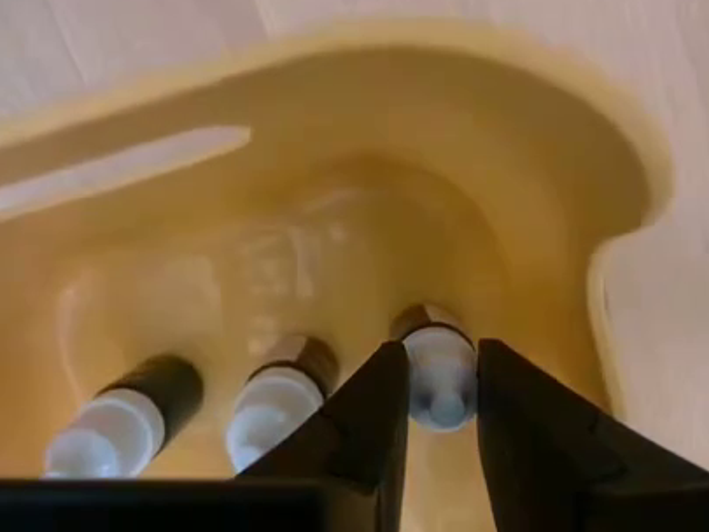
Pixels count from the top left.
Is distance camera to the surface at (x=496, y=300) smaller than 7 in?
yes
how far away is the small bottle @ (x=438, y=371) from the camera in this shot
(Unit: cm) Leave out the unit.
9.8
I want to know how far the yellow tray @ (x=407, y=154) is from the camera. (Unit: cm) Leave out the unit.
12.3
